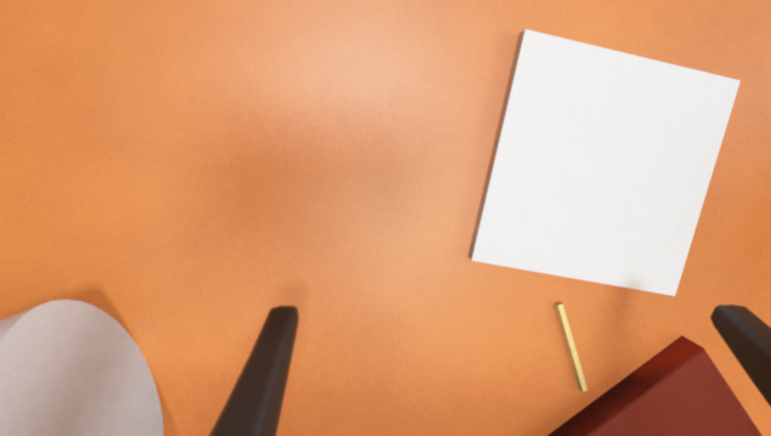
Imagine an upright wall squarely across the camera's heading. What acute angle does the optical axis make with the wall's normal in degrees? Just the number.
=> 79
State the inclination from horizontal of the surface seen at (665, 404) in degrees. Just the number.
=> 0
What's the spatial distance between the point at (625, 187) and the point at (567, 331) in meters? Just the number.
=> 0.050
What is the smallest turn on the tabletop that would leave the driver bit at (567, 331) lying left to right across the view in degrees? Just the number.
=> 71
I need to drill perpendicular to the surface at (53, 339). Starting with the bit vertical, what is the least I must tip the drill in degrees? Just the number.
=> 90
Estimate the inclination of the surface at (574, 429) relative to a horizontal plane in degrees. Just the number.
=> 90
